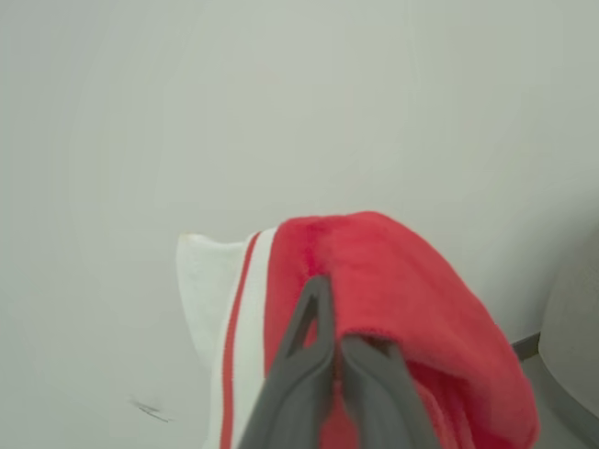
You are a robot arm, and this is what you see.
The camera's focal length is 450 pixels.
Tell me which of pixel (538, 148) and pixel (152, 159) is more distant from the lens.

pixel (538, 148)

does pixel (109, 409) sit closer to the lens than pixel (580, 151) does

yep

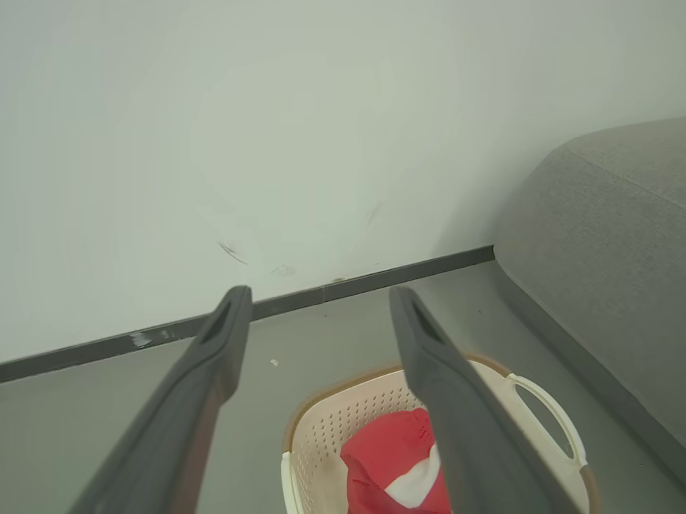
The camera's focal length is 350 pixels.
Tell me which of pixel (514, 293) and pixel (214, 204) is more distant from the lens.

pixel (514, 293)

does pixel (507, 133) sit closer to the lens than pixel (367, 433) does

nope

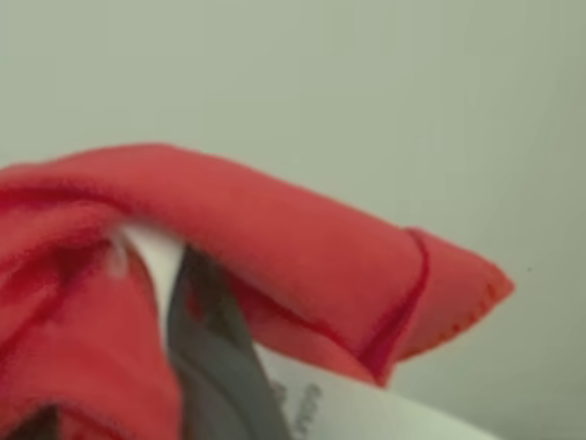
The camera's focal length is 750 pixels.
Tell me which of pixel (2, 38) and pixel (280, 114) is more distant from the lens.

pixel (280, 114)

